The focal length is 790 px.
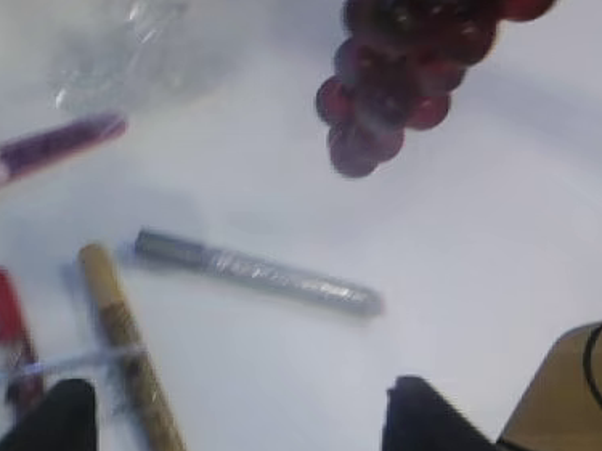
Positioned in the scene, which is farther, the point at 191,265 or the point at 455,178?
the point at 455,178

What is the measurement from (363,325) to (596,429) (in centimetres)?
98.6

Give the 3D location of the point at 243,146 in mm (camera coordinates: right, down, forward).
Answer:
(-31, -43, 425)

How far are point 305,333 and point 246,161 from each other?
0.099 meters

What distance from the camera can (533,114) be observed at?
515mm

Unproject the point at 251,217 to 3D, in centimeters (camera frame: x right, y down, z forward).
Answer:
(-2.6, -0.4, 40.5)

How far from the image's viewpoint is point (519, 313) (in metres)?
0.434

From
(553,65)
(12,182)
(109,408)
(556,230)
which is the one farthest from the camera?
(553,65)

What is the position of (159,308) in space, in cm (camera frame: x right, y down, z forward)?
(-6.6, 3.9, 36.3)

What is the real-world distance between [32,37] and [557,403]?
105.6cm

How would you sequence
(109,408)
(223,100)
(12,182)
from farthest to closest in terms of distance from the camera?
(223,100)
(12,182)
(109,408)

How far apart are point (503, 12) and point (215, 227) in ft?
0.676

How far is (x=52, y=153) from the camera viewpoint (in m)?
0.378

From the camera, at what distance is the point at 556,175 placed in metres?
0.495

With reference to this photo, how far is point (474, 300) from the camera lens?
0.428 metres

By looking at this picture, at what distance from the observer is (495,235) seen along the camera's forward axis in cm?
45.5

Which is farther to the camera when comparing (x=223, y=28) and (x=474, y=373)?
(x=223, y=28)

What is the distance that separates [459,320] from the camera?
0.419 meters

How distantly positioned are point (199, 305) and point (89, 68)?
14.5 cm

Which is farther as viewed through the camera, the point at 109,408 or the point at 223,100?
the point at 223,100

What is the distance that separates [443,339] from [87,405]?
32.1 cm

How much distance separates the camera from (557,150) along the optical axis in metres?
0.506

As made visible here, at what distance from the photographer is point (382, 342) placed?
39.6cm
